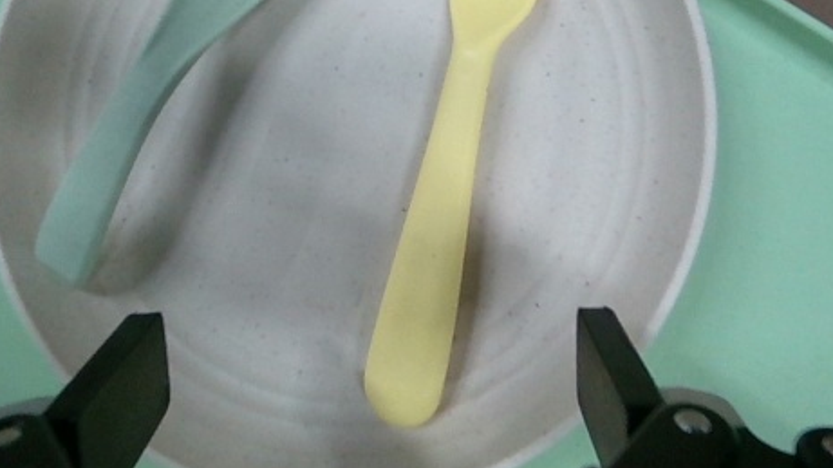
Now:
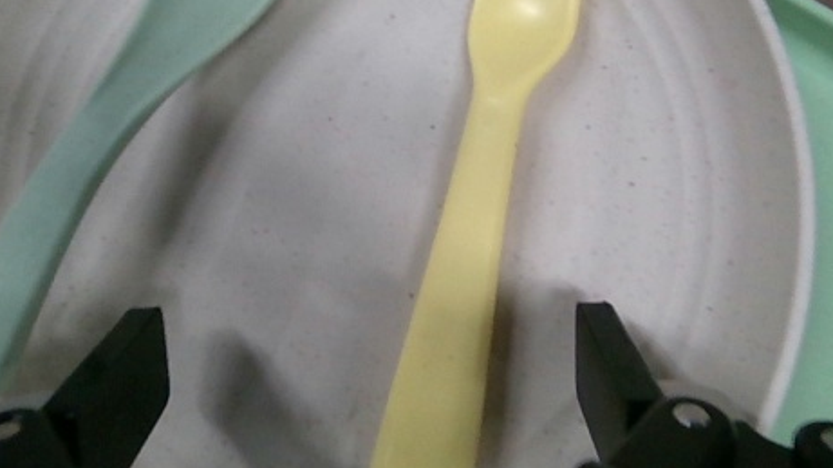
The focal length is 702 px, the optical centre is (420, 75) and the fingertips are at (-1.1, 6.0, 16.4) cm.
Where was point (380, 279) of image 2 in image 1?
[378, 197]
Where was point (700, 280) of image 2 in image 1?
[632, 196]
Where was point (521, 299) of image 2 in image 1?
[491, 211]
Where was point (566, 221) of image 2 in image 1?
[528, 150]
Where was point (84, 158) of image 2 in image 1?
[139, 102]
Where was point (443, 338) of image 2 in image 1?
[428, 242]
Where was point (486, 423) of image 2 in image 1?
[462, 306]
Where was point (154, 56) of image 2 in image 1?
[191, 18]
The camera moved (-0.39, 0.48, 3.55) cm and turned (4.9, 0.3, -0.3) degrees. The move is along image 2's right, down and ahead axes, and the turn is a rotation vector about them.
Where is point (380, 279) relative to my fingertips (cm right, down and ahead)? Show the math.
Match in image 1: (378, 197)
Lens distortion: small
Without the rotation = (378, 197) rotated by (-4.9, -0.3, 0.3) degrees = (373, 260)
Parallax in y = 260 − 279 = -19 px
Pixels from centre = 260 − 75 = 185 px
Depth = (focal length × move down − pixels from centre × move ahead) / parallax = (702 × 0.48 − 185 × 3.55) / (-19) = (336.96 − 656.75) / (-19) = -319.79 / (-19) = 16.8 cm
Right of the camera = (x − centre x) × depth / focal length = (380 − 420) × 16.8 / 702 = -1.0 cm
Down from the camera = (y − centre y) × depth / focal length = (279 − 75) × 16.8 / 702 = 4.9 cm
From the fingertips = (right, down, depth) − fingertips = (-1.0, 4.9, 16.8) − (-1.1, 6.0, 16.4) = (0.1, -1.1, 0.4) cm
Between the fingers? maybe
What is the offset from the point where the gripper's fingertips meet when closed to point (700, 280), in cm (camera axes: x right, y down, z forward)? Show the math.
Match in image 1: (632, 196)
Lens distortion: small
Without the rotation = (632, 196) rotated by (-4.9, -0.3, 0.3) degrees = (631, 260)
Parallax in x = 631 − 700 = -69 px
Pixels from centre = 631 − 420 = 211 px
Depth = (focal length × move right − pixels from centre × move ahead) / parallax = (702 × (-0.39) − 211 × 3.55) / (-69) = (-273.78 − 749.05) / (-69) = -1022.83 / (-69) = 14.8 cm
Right of the camera = (x − centre x) × depth / focal length = (700 − 420) × 14.8 / 702 = 5.9 cm
Down from the camera = (y − centre y) × depth / focal length = (280 − 75) × 14.8 / 702 = 4.3 cm
From the fingertips = (right, down, depth) − fingertips = (5.9, 4.3, 14.8) − (-1.1, 6.0, 16.4) = (7.0, -1.7, -1.6) cm
Between the fingers? no
